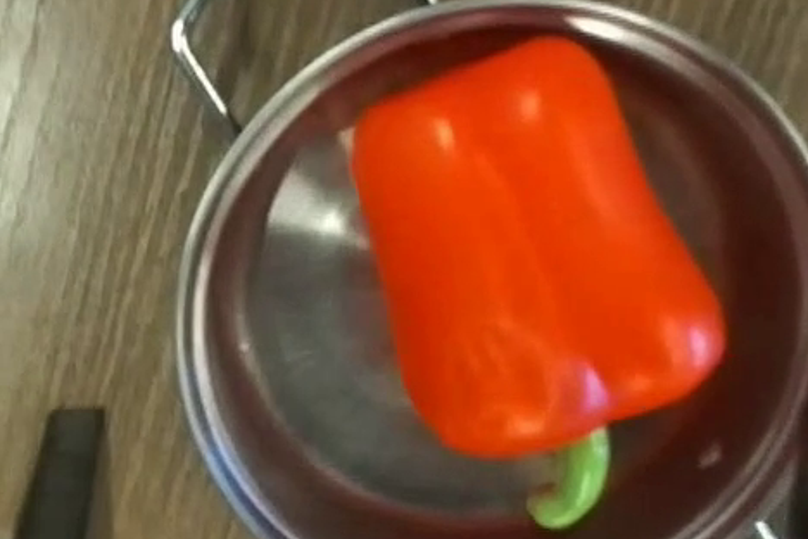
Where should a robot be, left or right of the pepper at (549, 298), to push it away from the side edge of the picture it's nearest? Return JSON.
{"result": "right"}
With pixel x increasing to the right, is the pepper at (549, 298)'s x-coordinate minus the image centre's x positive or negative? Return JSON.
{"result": "positive"}
